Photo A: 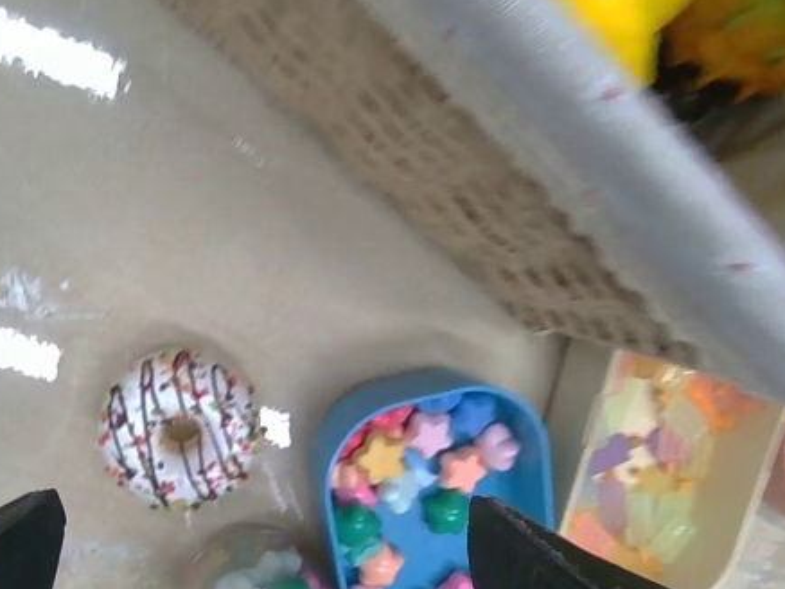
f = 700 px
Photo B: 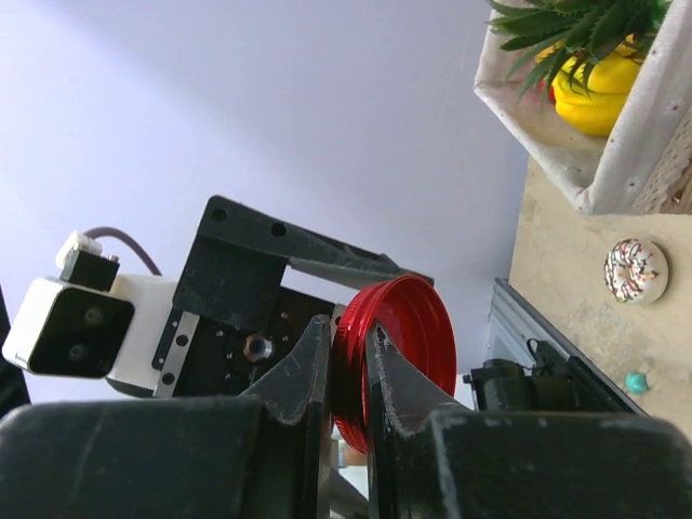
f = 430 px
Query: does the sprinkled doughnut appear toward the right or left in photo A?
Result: left
